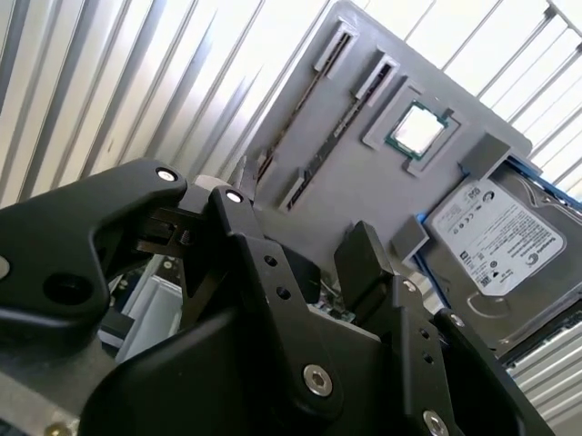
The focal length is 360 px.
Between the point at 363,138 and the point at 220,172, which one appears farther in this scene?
the point at 220,172

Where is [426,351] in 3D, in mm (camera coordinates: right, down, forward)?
(34, 33, 88)

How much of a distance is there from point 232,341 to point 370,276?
2.80 inches

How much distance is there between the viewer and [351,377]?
0.246 feet

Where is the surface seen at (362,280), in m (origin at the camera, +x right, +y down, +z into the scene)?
(0.027, 0.023, 0.133)

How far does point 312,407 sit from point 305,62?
0.851 feet

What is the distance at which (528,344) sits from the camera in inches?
8.23

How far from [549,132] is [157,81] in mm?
327

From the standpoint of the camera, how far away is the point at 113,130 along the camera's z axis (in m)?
0.299

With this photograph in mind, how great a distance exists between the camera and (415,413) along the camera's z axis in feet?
0.217

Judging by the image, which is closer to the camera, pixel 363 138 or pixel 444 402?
pixel 444 402

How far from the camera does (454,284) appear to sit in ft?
0.874

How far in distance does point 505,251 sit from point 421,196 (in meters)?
0.096

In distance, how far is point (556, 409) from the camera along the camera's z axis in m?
0.499

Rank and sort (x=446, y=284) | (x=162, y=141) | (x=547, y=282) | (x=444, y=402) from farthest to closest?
(x=162, y=141)
(x=446, y=284)
(x=547, y=282)
(x=444, y=402)

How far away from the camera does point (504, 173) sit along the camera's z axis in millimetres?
273

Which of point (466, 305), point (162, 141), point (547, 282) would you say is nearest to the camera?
point (547, 282)

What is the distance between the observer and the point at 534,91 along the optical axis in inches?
11.26

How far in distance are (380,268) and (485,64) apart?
0.769 feet

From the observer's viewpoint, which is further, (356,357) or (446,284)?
(446,284)

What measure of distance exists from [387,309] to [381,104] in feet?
0.690

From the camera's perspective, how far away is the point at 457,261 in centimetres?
27.3

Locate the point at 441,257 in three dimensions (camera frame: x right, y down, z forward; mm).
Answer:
(122, 33, 289)
